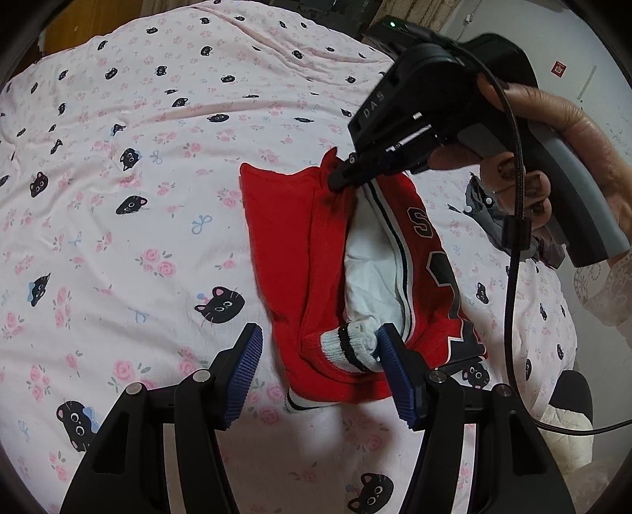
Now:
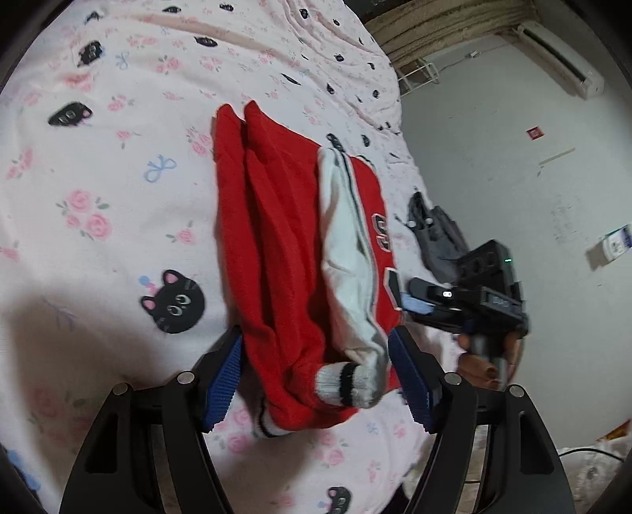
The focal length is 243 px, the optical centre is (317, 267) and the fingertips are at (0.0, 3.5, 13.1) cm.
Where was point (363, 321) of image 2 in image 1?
[372, 296]
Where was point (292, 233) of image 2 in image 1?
[303, 244]
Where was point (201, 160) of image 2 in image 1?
[231, 210]
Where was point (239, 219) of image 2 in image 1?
[262, 242]
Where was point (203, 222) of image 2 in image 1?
[241, 252]
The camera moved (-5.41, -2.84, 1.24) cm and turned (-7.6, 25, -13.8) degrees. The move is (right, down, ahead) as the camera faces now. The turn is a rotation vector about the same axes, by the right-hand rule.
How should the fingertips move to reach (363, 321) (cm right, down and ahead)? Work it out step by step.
Same point in image 1: (372, 296)
Lens distortion: small
Corrected for the turn = (372, 296) rotated by (7.6, -25, 13.8) degrees = (261, 263)
Parallax in x = 261 - 363 = -102 px
Pixels from centre = 261 - 317 = -56 px
Depth = (focal length * move right - pixels from centre * move ahead) / parallax = (243 * (-5.41) - (-56) * 1.24) / (-102) = (-1314.63 - (-69.44)) / (-102) = -1245.19 / (-102) = 12.2 cm
Right of the camera = (x - centre x) * depth / focal length = (363 - 317) * 12.2 / 243 = 2.3 cm
Down from the camera = (y - centre y) * depth / focal length = (321 - 267) * 12.2 / 243 = 2.7 cm
Offset = (right, down, depth) - fingertips = (2.3, 2.7, 12.2) - (0.0, 3.5, 13.1) = (2.3, -0.8, -0.9) cm
If I closed now, would that point be between the fingertips? maybe
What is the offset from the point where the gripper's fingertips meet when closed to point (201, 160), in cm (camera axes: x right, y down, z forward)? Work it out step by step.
Same point in image 1: (231, 210)
Lens distortion: too large to triangulate
Depth ≈ 12.0 cm
Right of the camera ≈ -6.8 cm
Down from the camera ≈ -6.3 cm
Offset = (right, down, depth) - fingertips = (-6.8, -6.3, 12.0) - (0.0, 3.5, 13.1) = (-6.8, -9.8, -1.1) cm
If I closed now, would that point be between the fingertips? no
